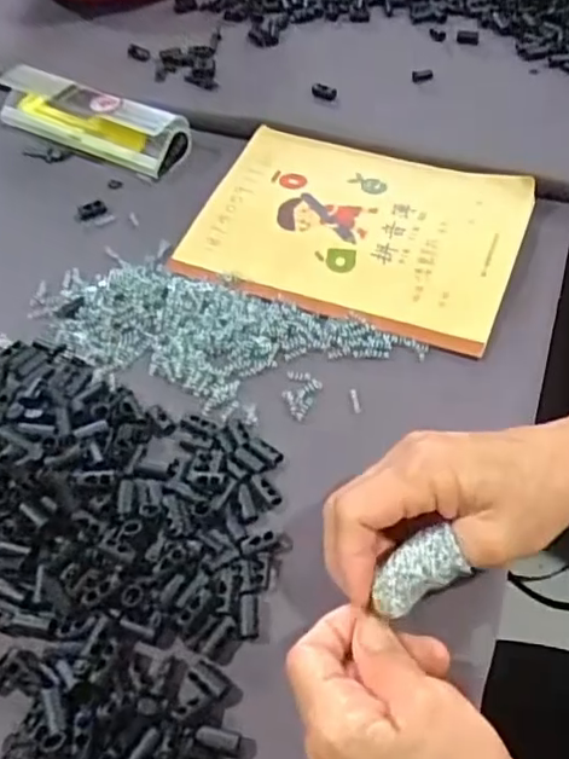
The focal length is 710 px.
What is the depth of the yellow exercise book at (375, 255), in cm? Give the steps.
Endpoints: (211, 193), (509, 278)
Real size ≈ 20.4 cm
Apparent size = sqrt((509 - 211)^2 + (278 - 193)^2) = 310 px
Distance = focal length * real size / apparent size = 710 * 20.4 / 310 = 46.7 cm
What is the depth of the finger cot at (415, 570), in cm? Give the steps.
Endpoints: (369, 603), (460, 547)
Real size ≈ 4.4 cm
Apparent size = sqrt((460 - 369)^2 + (603 - 547)^2) = 107 px
Distance = focal length * real size / apparent size = 710 * 4.4 / 107 = 29.2 cm
